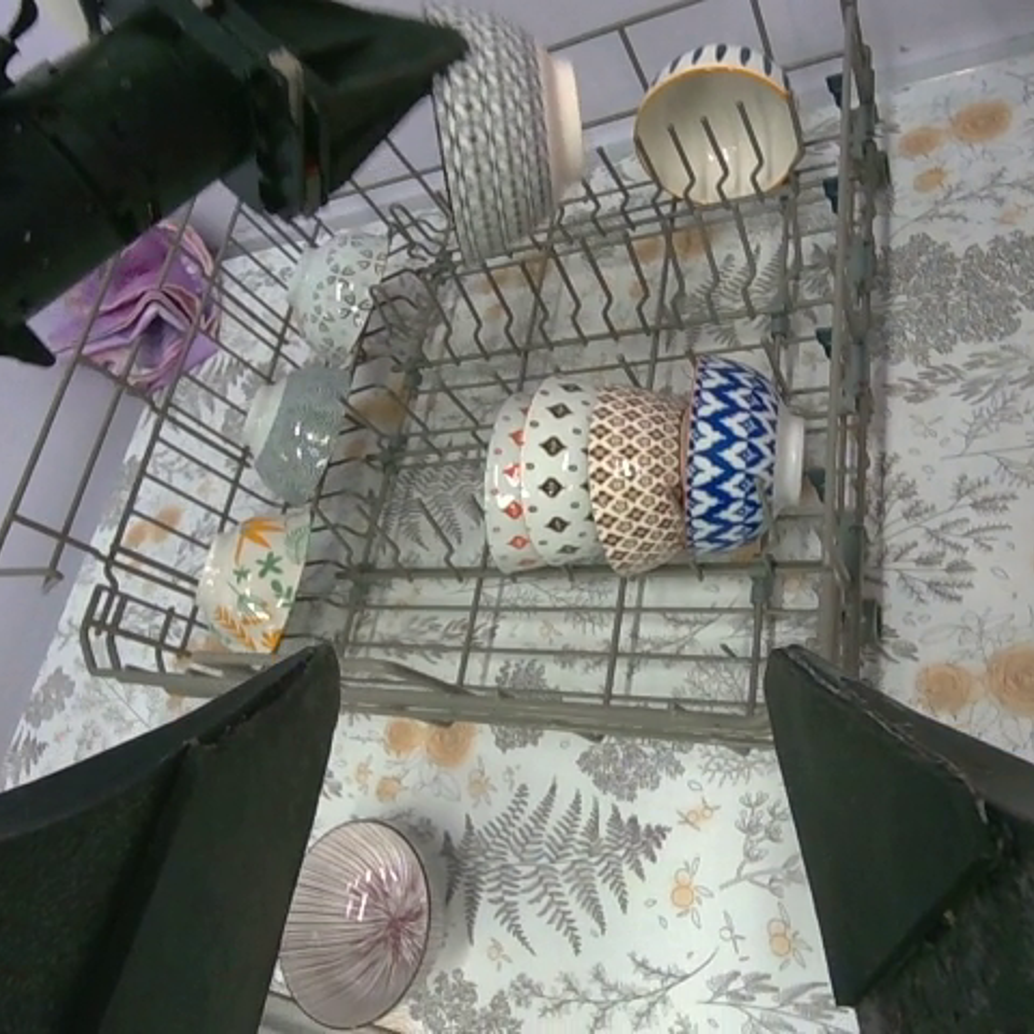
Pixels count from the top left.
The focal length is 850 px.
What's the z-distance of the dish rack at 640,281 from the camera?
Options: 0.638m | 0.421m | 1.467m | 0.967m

0.638m

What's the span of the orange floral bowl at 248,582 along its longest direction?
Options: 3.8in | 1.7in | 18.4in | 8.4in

3.8in

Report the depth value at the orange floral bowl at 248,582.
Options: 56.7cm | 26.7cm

56.7cm

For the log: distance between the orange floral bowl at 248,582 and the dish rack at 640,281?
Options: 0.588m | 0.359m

0.359m

